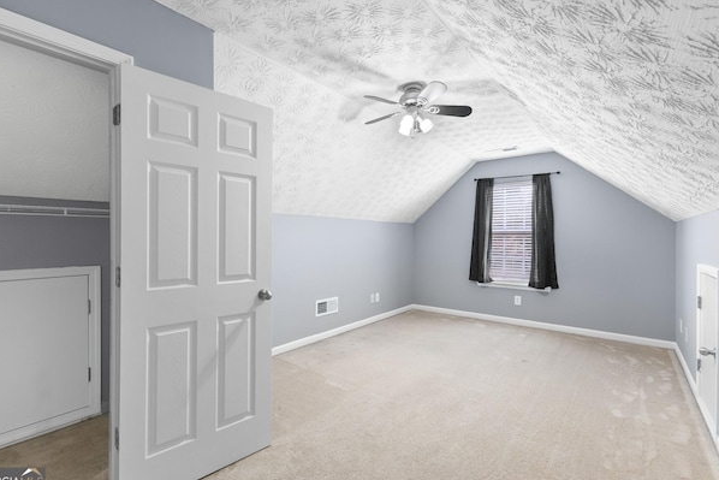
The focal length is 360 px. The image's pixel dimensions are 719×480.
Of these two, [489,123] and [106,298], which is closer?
[106,298]

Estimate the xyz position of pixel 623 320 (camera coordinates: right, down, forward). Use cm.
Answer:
(318, 97, 441)

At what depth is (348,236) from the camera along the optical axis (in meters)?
4.76

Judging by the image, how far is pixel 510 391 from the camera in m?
2.95

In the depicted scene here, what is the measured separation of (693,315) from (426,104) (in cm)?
292

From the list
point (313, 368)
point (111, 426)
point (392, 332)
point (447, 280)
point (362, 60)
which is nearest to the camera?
point (111, 426)

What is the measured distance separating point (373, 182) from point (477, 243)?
201 cm

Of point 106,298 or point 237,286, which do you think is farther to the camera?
point 106,298

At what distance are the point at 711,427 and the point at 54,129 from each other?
4363 millimetres

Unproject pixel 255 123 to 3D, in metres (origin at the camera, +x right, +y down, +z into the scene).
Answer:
(-0.59, -0.66, 2.03)

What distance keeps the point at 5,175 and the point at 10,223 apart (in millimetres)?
290

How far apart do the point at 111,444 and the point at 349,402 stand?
1535mm

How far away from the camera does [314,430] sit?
2.33 m

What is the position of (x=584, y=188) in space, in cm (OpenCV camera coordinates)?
(287, -66, 463)

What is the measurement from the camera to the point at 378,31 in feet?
6.91

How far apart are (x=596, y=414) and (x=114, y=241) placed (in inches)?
126

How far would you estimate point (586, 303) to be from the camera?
4.64m

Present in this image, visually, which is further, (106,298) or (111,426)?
(106,298)

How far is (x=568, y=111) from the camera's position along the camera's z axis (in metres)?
1.97

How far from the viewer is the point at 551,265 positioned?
15.8 ft

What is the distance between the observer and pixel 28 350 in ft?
7.13

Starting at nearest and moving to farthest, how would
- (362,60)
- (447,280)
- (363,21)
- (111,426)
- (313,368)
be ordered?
(111,426) → (363,21) → (362,60) → (313,368) → (447,280)

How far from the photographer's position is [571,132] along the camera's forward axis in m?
2.55
